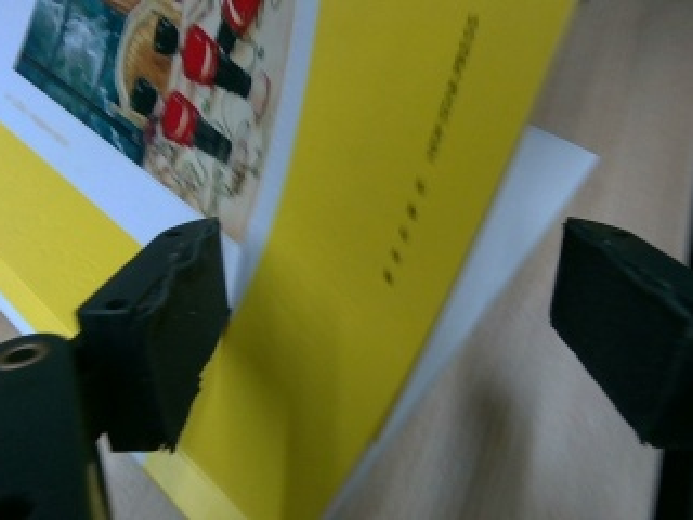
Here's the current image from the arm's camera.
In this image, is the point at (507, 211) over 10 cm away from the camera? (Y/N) Y.
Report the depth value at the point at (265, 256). About 12.1 cm.
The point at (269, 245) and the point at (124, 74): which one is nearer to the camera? The point at (269, 245).
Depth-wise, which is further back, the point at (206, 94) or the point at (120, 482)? The point at (206, 94).
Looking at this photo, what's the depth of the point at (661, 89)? About 16.6 cm.
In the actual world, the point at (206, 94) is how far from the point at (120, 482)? About 10.7 cm.
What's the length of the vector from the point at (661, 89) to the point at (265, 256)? About 15.5 cm.
